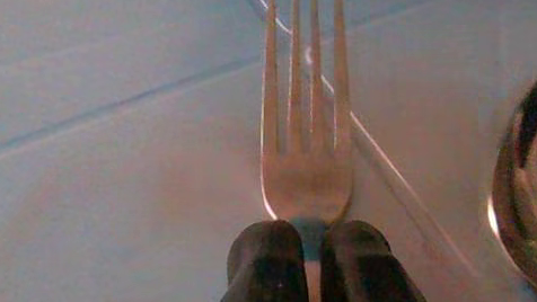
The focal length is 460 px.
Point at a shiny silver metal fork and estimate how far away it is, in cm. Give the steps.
Position in the image: (308, 175)
Edges: (267, 210), (344, 210)
Span in the image = 344 - 267 = 77 px
Physical span ≈ 2.0 cm
Depth = focal length * physical span / span in the image = 460 * 2.0 / 77 = 11.9 cm
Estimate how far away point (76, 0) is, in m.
0.164
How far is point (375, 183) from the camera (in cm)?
11.8
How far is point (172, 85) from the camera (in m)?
0.140
